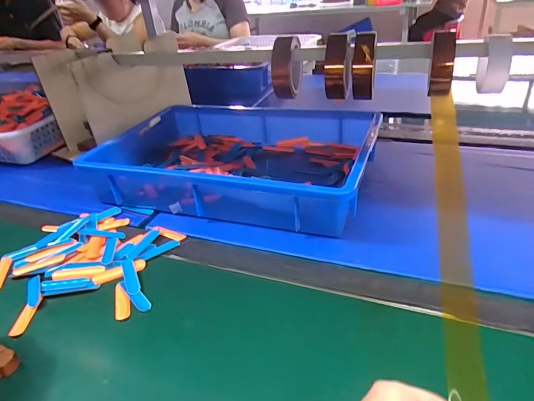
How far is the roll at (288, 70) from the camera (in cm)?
66.3
